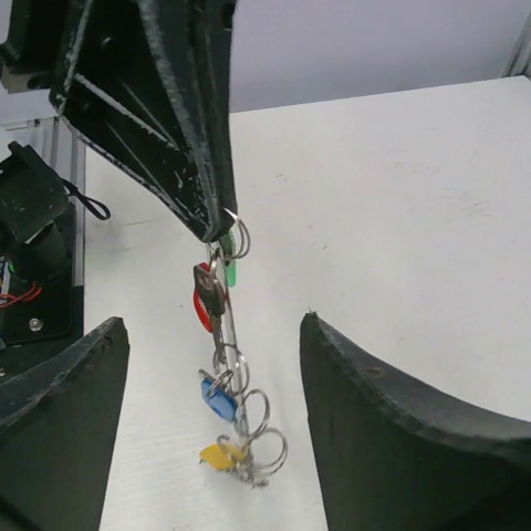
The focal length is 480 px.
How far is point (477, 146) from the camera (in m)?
0.651
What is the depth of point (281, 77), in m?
0.756
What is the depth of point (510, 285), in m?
0.498
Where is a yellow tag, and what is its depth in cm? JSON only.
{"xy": [218, 456], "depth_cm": 38.9}
